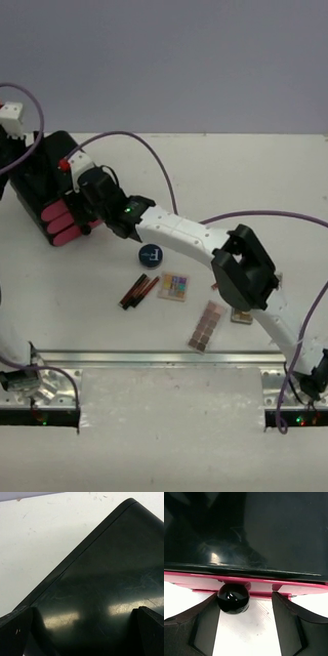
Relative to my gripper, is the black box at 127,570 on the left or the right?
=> Should be right.
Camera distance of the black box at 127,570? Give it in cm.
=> It's roughly 16.0 cm from the lens.
